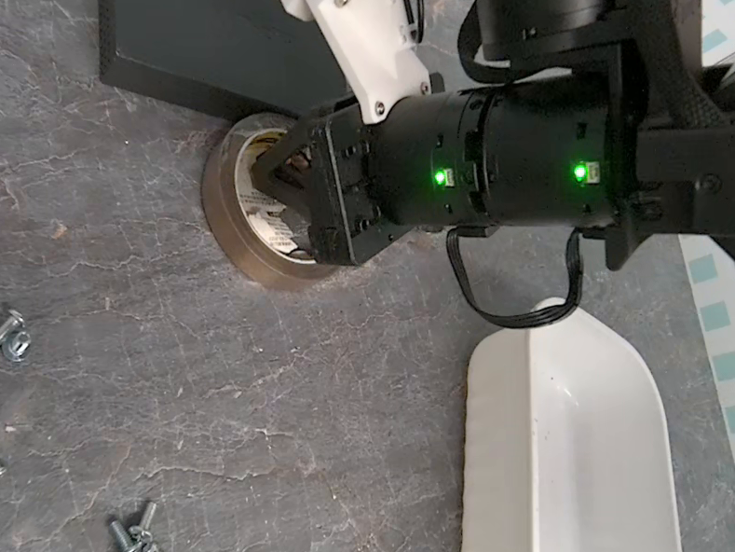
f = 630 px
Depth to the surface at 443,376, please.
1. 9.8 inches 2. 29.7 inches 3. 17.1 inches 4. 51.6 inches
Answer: 3
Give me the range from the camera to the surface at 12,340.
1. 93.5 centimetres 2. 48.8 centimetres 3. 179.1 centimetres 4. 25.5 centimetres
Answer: 4
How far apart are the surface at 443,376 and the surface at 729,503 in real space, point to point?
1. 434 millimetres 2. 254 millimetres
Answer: 1
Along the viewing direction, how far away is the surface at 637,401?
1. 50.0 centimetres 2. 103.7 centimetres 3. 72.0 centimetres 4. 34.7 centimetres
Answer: 1
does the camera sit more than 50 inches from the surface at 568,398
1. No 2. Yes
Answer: 1
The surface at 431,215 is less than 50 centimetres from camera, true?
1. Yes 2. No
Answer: 1
